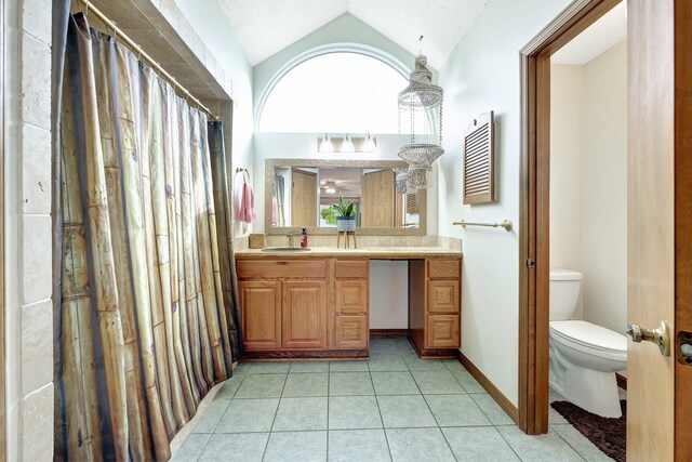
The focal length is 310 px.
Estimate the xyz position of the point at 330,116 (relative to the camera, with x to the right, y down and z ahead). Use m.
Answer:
(-0.15, -1.13, 3.06)

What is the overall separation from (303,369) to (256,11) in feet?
8.73

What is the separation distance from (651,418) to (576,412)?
1390 millimetres

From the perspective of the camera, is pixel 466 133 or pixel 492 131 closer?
pixel 492 131

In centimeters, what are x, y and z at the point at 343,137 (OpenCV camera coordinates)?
(-3, -92, 306)

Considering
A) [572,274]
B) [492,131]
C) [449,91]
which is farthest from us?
[449,91]

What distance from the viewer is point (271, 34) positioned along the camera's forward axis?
2.60 metres

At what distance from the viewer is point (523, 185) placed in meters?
1.63

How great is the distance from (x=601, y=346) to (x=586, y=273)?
93 centimetres

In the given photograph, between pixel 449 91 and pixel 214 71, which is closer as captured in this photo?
pixel 214 71

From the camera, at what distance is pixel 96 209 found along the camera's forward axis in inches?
42.3

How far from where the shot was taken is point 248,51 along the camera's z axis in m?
2.68

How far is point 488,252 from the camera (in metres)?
2.04

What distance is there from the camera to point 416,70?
2410 millimetres

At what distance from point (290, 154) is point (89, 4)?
2.00 meters

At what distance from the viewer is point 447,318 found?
2482 millimetres

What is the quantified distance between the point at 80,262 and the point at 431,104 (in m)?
2.44

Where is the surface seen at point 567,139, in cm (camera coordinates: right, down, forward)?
(177, -74, 248)

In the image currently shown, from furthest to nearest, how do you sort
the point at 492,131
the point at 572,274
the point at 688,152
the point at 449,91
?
the point at 449,91
the point at 572,274
the point at 492,131
the point at 688,152

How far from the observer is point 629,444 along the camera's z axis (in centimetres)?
83

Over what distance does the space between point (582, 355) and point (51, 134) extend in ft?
8.53

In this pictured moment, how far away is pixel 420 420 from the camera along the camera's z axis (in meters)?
1.74

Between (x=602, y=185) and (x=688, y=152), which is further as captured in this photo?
(x=602, y=185)
